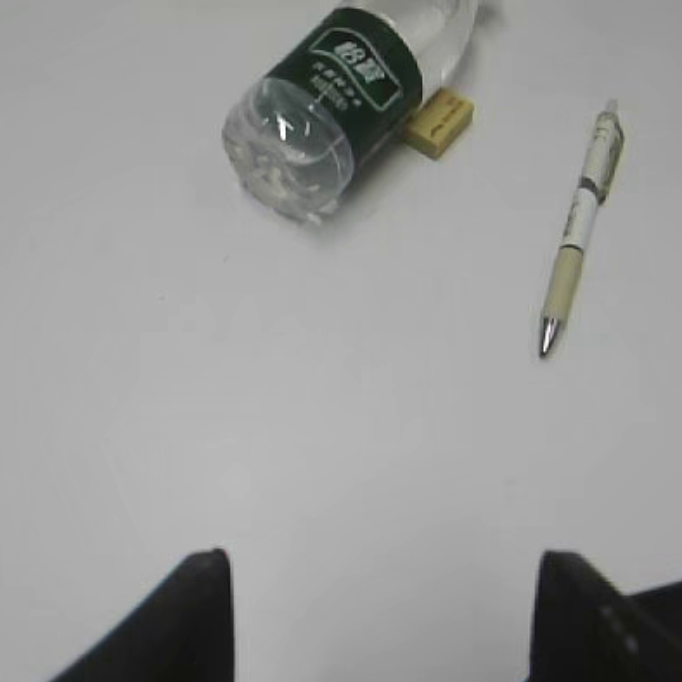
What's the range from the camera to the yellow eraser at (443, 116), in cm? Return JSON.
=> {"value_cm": 41.1}
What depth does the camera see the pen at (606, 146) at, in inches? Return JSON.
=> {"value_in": 16.0}
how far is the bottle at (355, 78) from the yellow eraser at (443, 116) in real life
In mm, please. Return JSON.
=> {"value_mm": 62}
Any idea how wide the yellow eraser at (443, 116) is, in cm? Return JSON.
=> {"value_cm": 2.2}
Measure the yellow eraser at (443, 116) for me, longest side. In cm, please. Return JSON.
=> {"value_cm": 3.4}
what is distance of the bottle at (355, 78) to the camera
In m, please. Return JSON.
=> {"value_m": 0.365}
